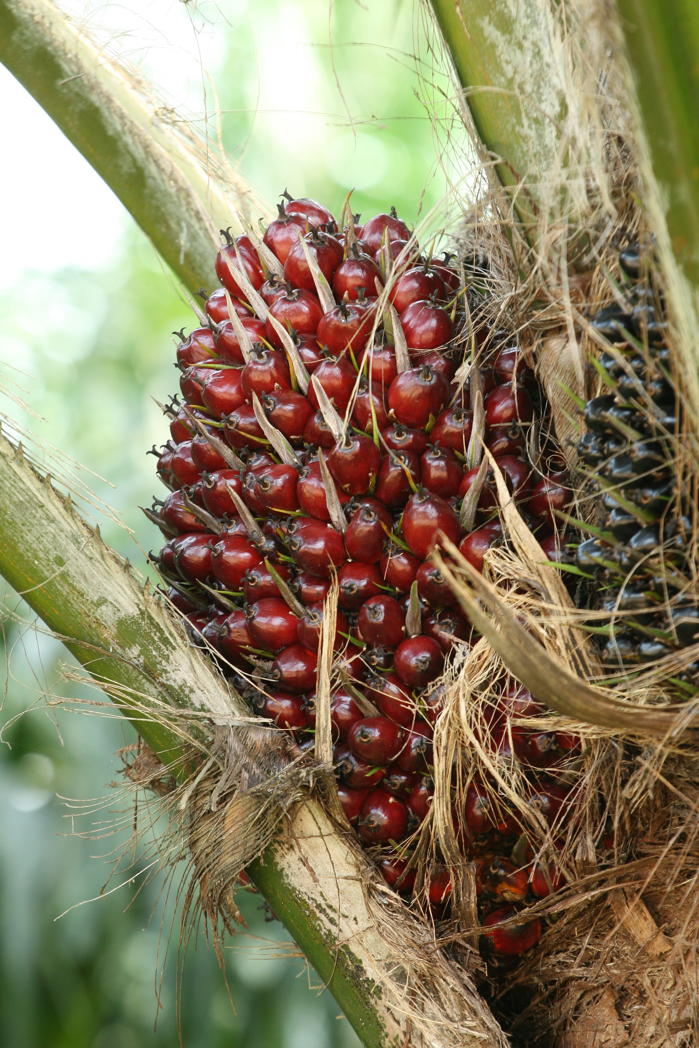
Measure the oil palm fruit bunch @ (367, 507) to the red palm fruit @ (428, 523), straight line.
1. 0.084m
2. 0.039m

2

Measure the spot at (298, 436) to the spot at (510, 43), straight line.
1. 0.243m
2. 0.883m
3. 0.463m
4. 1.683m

1

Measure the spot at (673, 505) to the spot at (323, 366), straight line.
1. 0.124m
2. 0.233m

2

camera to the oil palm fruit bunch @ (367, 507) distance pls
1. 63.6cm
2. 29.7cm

1

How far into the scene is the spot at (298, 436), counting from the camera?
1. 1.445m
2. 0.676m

2

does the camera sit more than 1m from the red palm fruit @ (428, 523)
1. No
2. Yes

1

